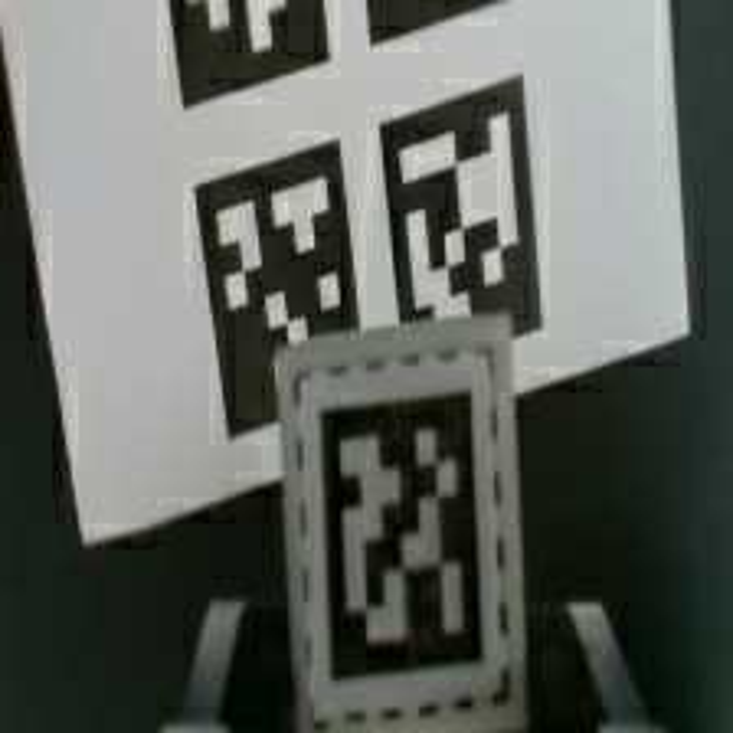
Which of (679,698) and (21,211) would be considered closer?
(21,211)

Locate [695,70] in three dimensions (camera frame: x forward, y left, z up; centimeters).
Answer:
(17.2, -10.8, 5.4)

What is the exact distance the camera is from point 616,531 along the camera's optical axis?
0.184 m

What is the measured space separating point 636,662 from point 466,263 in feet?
0.339

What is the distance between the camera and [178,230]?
16.9cm

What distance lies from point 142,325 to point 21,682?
0.275 feet

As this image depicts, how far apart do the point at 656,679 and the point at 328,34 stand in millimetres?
172

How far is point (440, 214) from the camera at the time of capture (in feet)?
0.564

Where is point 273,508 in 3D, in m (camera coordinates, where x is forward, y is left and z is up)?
(0.178, 0.034, -0.029)

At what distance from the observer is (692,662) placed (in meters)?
0.189

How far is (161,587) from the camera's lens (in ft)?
0.585

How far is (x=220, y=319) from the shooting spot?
6.75 inches

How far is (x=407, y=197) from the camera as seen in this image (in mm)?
171

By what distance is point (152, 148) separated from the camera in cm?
16.6

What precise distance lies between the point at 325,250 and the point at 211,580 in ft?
0.247

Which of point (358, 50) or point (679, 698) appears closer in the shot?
point (358, 50)

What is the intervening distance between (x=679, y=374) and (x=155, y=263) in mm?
179

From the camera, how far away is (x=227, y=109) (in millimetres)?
166

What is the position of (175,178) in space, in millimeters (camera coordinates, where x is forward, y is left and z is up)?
(167, 63, 33)

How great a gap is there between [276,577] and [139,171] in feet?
0.289
